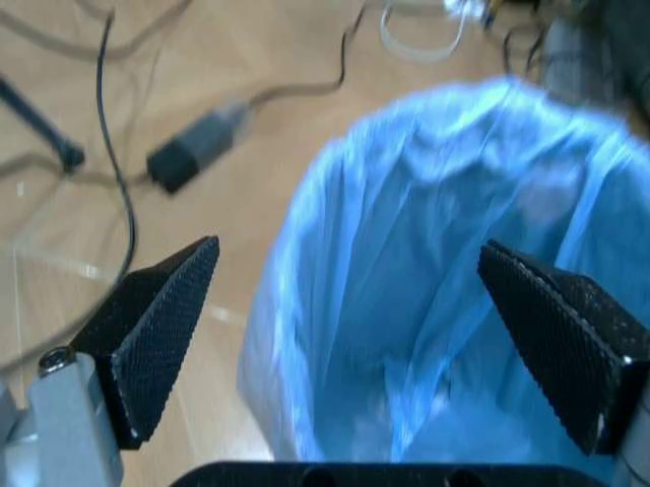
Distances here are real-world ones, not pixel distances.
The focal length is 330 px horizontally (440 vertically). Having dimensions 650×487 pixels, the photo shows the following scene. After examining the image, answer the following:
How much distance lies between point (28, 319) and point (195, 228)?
20.4 cm

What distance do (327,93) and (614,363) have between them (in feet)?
2.098

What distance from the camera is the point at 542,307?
9.0 centimetres

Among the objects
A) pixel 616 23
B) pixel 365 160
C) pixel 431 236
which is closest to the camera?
pixel 365 160

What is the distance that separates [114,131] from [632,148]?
0.666m

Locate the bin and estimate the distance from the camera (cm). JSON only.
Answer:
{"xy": [446, 285], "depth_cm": 28.0}

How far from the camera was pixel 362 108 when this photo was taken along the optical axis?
643 mm

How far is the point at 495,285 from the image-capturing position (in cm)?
11.5

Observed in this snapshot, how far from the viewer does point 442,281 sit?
0.912 ft

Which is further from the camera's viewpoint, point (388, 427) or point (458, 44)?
point (458, 44)

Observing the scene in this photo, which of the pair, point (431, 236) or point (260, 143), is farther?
point (260, 143)

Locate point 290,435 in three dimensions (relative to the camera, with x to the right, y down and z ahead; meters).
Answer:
(-0.012, 0.052, 0.118)

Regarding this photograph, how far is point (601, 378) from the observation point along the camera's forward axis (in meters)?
0.073

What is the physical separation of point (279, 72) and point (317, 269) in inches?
22.96

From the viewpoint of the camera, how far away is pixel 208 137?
52.2cm

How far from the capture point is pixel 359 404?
345 millimetres

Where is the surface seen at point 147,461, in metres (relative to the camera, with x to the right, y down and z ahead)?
(-0.176, 0.162, 0.323)

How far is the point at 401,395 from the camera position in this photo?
0.350 metres
